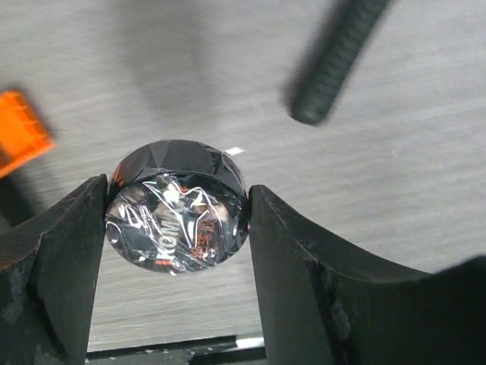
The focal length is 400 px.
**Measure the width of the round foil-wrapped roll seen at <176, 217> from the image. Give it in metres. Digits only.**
0.047

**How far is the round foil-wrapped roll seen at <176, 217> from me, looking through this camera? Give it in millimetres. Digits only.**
135

